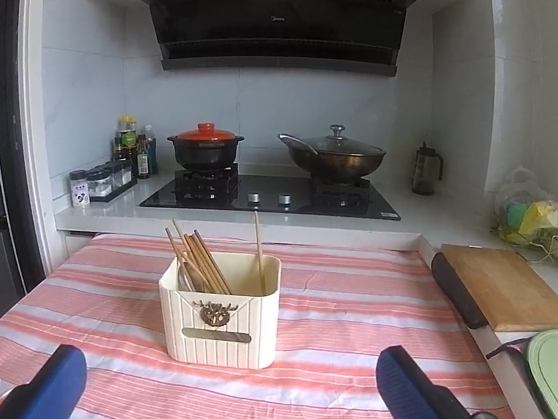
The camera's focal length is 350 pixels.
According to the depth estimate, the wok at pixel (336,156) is 37.3 inches from the camera.
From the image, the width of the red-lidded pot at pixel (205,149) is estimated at 8.0 inches.
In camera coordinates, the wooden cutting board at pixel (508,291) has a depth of 19.4 inches.
